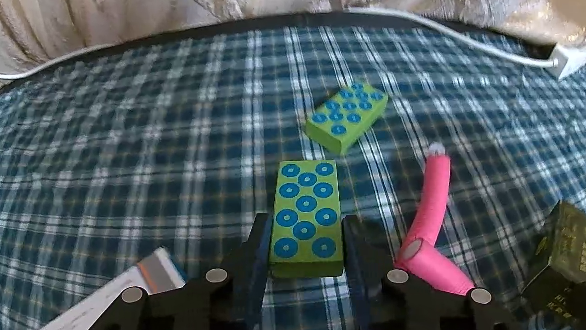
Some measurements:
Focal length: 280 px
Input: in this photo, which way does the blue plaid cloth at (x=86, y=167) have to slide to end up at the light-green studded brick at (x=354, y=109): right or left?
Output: right
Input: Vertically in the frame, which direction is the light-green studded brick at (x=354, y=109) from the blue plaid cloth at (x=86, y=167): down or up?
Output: up
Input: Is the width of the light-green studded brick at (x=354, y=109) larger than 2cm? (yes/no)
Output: yes
